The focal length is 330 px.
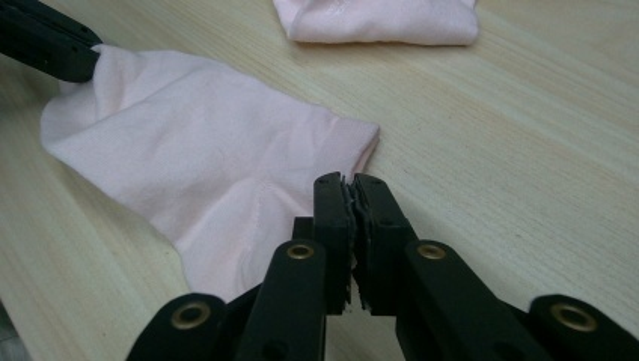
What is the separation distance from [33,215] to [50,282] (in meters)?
0.034

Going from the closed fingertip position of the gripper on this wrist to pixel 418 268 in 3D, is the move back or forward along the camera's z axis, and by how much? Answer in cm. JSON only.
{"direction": "back", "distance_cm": 4.8}

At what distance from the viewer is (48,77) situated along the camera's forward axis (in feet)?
0.584

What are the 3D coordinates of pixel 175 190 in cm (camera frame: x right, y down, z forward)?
(-4.7, 0.3, 10.7)

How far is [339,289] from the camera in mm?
78

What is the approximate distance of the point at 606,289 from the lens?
0.102 meters

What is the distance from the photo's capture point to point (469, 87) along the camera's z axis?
13.7 cm

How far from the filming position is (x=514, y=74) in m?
0.137

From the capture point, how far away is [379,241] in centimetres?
7.4

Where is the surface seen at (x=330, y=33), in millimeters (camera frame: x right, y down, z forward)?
(6, -66, 145)

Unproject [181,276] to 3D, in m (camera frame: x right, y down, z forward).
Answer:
(-0.049, 0.034, 0.117)

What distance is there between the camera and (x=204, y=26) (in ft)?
0.578

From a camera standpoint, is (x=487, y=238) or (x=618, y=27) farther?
(x=618, y=27)

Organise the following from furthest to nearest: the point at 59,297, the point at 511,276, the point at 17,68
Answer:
1. the point at 17,68
2. the point at 59,297
3. the point at 511,276

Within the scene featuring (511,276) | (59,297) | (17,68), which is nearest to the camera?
(511,276)

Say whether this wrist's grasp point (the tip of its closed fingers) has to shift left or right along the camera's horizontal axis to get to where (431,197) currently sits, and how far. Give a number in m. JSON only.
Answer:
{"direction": "right", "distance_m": 0.033}

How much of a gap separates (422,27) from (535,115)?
0.191ft

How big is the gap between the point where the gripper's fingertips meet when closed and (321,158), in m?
0.018

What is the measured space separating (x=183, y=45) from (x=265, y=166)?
10.2cm

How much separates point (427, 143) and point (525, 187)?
0.125 ft

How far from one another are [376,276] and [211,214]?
61 millimetres

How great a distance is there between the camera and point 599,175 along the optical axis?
11.6 cm

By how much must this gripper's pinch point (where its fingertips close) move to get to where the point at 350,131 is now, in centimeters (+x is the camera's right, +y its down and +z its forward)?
(0.3, -2.7, 1.4)

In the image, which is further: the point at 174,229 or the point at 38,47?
the point at 38,47

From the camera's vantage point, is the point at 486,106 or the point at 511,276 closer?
the point at 511,276

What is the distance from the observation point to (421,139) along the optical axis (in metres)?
0.131

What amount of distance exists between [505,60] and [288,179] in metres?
0.109
